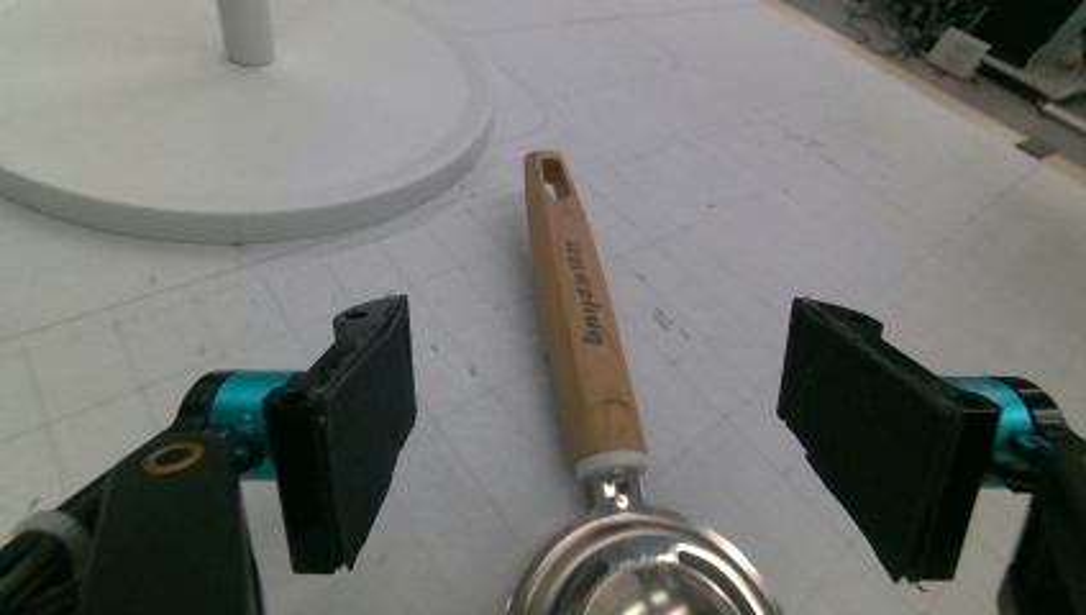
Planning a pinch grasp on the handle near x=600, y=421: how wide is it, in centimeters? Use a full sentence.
The span of the handle near x=600, y=421 from edge to edge is 2.0 cm.

